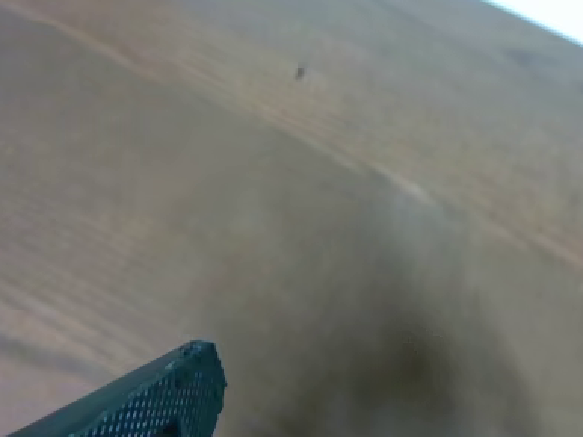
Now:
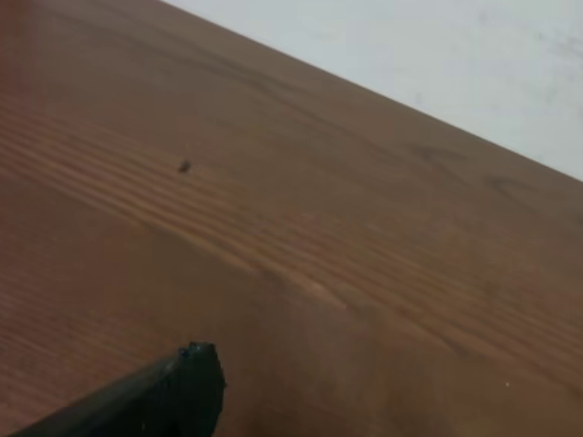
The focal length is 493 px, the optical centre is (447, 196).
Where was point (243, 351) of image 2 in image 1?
[356, 241]
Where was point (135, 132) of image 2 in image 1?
[254, 39]
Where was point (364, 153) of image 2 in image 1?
[460, 59]
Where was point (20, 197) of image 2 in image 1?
[172, 101]
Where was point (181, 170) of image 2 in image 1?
[297, 76]
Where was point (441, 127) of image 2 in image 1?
[537, 30]
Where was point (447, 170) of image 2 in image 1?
[541, 77]
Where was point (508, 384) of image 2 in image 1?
out of view
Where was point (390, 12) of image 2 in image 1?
out of view
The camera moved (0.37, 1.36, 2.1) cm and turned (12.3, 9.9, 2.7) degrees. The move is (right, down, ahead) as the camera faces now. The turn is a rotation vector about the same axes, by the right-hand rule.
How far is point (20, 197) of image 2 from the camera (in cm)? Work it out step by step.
Match in image 1: (172, 101)
Lens distortion: too large to triangulate
Estimated depth ≈ 29.0 cm
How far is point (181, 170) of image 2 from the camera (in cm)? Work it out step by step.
Match in image 1: (297, 76)
Lens distortion: small
Without the rotation = (297, 76) rotated by (-12.3, -9.9, -2.7) degrees = (200, 189)
Shift in x = 200 - 181 = 19 px
Pixels from centre = 200 - 447 = -247 px
Depth = (focal length × move right - pixels from centre × move ahead) / shift = (493 × 0.37 - (-247) × 2.1) / 19 = (182.41 - (-518.7)) / 19 = 701.11 / 19 = 36.9 cm
